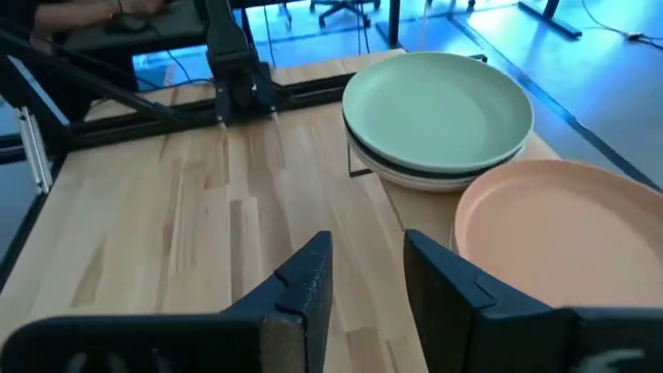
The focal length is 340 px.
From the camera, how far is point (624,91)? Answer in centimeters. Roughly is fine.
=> It's roughly 209 cm from the lens.
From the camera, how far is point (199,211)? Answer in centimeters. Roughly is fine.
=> It's roughly 54 cm from the lens.
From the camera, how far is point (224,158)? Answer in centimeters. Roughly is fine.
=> It's roughly 63 cm from the lens.
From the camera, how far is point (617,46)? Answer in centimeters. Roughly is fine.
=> It's roughly 248 cm from the lens.
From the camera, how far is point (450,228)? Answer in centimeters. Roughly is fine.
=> It's roughly 31 cm from the lens.
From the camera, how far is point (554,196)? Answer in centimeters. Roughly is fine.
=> It's roughly 31 cm from the lens.
